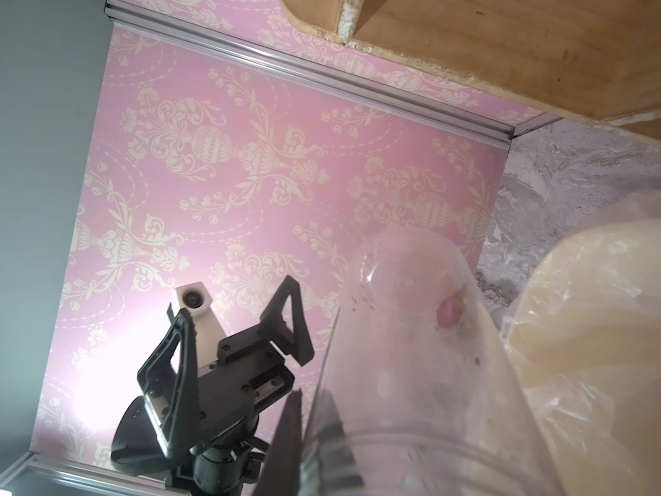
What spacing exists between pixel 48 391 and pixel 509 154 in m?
1.24

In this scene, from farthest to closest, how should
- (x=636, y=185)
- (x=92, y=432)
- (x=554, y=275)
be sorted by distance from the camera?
(x=92, y=432)
(x=636, y=185)
(x=554, y=275)

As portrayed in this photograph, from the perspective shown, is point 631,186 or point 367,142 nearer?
point 631,186

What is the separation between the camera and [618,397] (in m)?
0.18

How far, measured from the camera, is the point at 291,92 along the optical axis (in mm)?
667

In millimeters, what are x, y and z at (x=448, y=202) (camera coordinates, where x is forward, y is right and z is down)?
(738, 288, -106)

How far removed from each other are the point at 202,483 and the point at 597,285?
13.40 inches

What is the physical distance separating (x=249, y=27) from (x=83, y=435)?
1.01m

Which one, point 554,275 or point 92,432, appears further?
point 92,432

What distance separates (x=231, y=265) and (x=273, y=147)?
11.29 inches

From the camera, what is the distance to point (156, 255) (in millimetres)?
668

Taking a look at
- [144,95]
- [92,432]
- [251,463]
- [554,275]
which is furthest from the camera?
[92,432]

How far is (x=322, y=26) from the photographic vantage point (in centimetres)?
20.7

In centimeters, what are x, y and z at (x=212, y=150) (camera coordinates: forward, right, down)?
(65.9, -28.5, -21.8)

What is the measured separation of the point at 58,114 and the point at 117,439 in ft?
2.46

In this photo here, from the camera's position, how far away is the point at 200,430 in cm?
19.0

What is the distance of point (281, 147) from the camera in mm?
677

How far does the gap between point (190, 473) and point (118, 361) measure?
0.58 m

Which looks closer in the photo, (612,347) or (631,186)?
(612,347)

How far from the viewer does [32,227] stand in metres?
0.64

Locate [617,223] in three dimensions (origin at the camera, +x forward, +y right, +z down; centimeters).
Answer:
(15.6, 14.1, -1.1)

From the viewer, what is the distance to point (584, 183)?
0.48m

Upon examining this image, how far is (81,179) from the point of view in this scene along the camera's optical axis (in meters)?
0.64
